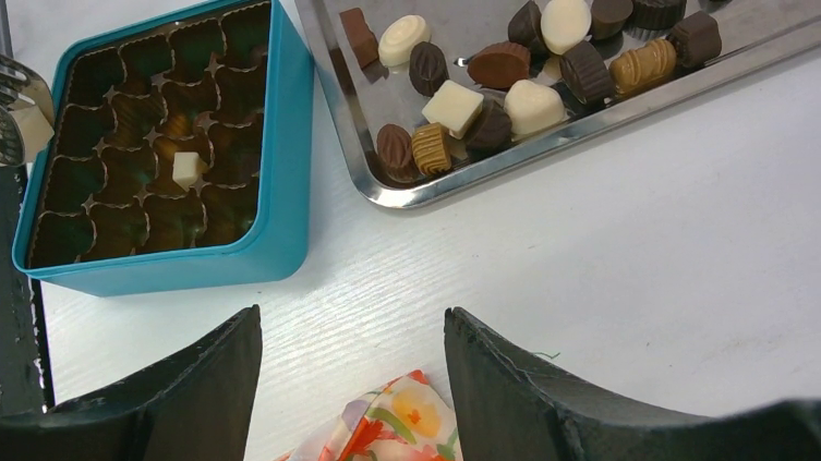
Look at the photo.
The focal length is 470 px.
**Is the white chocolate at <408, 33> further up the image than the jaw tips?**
yes

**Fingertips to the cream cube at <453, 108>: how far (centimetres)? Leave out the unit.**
18.0

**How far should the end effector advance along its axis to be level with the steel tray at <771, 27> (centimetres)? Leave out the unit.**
17.8

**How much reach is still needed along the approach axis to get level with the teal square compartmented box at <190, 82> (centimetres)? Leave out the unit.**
23.7

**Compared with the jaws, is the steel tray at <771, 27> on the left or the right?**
right

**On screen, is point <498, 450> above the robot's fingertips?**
no

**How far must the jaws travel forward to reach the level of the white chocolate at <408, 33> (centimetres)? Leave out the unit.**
23.3

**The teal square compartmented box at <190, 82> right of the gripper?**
no

